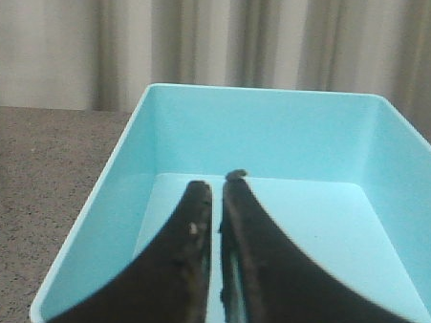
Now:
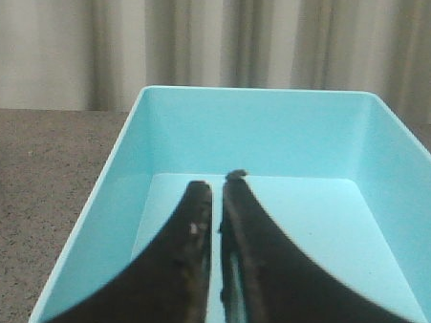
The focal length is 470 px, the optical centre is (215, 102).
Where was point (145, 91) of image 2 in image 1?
[150, 89]
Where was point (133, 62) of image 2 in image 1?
[138, 62]
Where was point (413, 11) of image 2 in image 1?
[421, 17]
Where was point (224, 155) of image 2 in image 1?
[228, 155]
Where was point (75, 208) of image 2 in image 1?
[76, 206]
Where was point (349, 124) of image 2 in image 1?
[355, 127]
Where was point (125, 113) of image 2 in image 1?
[129, 113]
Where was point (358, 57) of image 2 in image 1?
[365, 62]
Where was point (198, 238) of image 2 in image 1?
on the gripper
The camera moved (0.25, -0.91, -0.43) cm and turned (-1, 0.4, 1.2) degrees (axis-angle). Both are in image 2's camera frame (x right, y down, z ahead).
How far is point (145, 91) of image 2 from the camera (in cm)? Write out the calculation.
Same point in image 1: (150, 89)
Lens distortion: small
Corrected for the turn = (150, 89) rotated by (1, -0.4, -1.2) degrees = (146, 82)
Parallax in y = 82 − 91 = -9 px, too small to triangulate
Depth by eye ≈ 47.6 cm
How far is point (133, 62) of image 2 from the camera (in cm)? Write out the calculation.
Same point in image 1: (138, 62)
Lens distortion: small
Corrected for the turn = (138, 62) rotated by (1, -0.4, -1.2) degrees = (134, 55)
Parallax in y = 55 − 62 = -7 px, too small to triangulate
Depth by eye ≈ 66.5 cm
